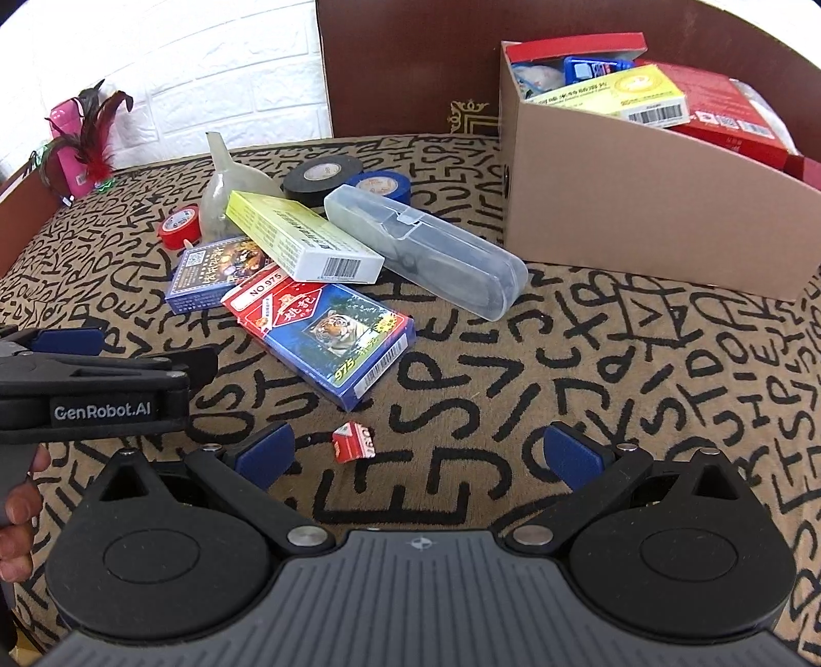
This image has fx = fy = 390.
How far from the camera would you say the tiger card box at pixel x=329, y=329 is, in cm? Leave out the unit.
21.1

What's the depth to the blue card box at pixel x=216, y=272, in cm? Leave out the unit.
25.7

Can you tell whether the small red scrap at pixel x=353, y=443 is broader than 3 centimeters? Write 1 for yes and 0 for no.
0

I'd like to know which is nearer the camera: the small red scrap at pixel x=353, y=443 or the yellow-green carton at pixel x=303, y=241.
small red scrap

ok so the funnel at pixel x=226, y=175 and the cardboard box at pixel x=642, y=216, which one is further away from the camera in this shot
funnel

